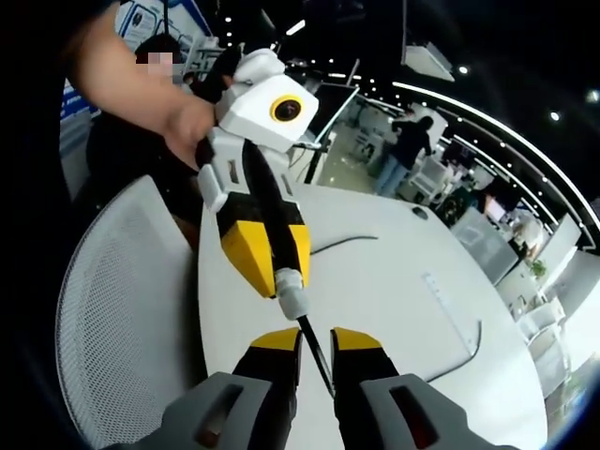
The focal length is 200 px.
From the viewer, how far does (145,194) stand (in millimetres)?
222

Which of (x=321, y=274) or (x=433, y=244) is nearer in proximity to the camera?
(x=321, y=274)

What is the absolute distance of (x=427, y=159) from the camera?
8.059ft

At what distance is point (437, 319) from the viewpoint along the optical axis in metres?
0.40

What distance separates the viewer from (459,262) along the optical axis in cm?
70.1

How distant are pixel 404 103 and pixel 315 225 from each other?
5.49 meters

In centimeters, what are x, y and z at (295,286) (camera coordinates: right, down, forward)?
(-0.7, 2.9, 10.6)

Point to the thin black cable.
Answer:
(314,352)

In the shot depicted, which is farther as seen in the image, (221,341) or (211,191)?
(221,341)

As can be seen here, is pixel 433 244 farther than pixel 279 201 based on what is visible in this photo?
Yes

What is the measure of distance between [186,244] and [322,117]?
56.9 cm

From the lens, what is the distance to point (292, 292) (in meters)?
0.10

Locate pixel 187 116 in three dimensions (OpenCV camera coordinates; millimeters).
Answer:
(-111, -107, 135)

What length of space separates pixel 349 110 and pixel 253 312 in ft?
17.60

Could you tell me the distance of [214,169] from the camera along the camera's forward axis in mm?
112

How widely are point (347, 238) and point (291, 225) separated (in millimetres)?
420

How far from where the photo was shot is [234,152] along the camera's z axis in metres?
0.13

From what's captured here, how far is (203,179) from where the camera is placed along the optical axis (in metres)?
0.11
